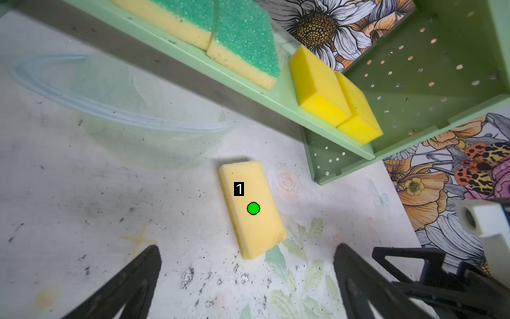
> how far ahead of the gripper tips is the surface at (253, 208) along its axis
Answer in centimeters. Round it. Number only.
13
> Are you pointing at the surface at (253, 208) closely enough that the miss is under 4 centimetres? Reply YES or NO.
NO
